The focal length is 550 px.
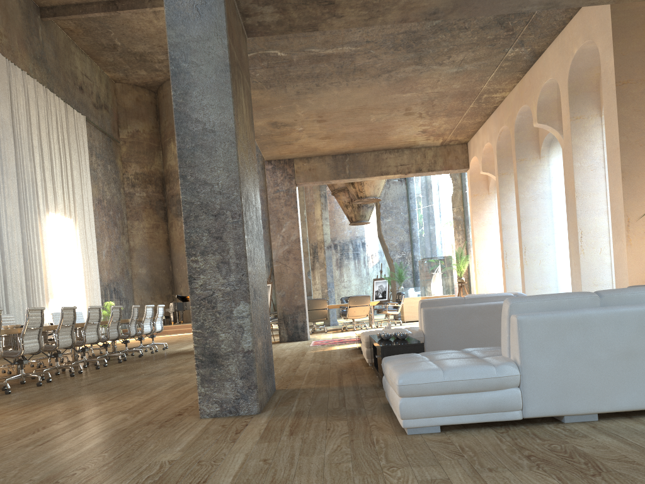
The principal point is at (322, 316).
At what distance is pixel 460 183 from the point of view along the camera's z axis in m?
15.7

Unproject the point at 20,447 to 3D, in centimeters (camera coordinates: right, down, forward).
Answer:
(-196, 85, 360)

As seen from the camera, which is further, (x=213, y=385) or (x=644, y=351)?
(x=213, y=385)

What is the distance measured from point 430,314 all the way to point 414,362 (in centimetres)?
300

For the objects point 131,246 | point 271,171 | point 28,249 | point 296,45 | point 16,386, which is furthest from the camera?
point 131,246

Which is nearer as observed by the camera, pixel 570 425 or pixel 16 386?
pixel 570 425

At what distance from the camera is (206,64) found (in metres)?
4.00

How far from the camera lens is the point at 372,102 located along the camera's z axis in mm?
8704

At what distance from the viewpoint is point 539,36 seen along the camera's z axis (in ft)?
22.6

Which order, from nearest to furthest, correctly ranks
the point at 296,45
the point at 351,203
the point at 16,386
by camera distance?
the point at 296,45 < the point at 16,386 < the point at 351,203

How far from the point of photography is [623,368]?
120 inches

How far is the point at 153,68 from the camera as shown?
24.2 meters

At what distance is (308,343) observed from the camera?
1080cm

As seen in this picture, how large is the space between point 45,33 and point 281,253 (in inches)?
558

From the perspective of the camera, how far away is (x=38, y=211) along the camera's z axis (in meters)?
17.4

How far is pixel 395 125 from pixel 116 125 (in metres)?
19.2

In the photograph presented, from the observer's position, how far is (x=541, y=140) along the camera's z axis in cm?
864

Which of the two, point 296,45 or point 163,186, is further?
point 163,186

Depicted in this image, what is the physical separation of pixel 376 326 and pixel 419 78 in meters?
7.79

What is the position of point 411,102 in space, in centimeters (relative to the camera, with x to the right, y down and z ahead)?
(142, -343, 885)

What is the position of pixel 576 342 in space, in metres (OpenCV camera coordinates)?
(1.40, 0.14, 3.05)

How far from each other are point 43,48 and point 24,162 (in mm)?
4978

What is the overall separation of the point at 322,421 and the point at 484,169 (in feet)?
27.8
